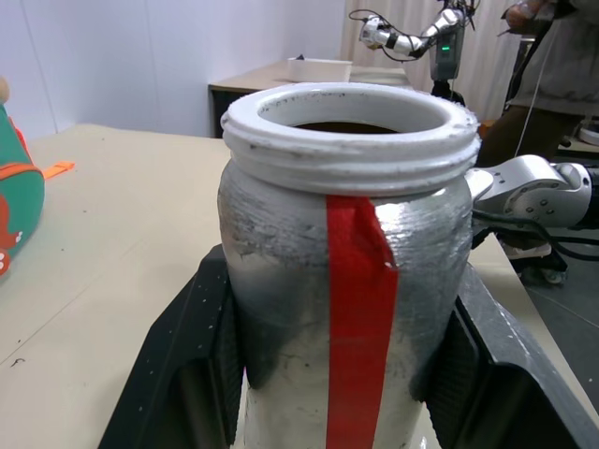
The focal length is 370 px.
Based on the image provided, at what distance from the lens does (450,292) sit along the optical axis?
6.1 cm

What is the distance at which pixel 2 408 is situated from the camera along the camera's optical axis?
0.718ft

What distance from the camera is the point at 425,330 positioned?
61 mm

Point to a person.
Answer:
(562,57)

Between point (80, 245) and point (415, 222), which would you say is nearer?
point (415, 222)

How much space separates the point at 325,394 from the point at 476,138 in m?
0.051

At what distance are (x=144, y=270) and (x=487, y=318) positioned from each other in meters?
0.333

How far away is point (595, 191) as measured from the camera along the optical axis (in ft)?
0.944

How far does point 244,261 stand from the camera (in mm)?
61

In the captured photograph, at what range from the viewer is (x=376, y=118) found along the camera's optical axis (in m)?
0.072

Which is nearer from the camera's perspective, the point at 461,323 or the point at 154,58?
the point at 461,323

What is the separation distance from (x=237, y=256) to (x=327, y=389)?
28mm

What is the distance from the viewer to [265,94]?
0.068m

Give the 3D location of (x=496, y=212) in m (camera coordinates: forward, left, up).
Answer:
(0.298, -0.160, 0.011)

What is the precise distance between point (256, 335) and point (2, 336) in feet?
0.986

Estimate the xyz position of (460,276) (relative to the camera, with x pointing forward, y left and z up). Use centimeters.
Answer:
(6.3, -2.8, -0.9)

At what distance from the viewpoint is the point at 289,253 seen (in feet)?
0.183

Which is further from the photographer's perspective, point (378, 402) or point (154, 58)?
point (154, 58)
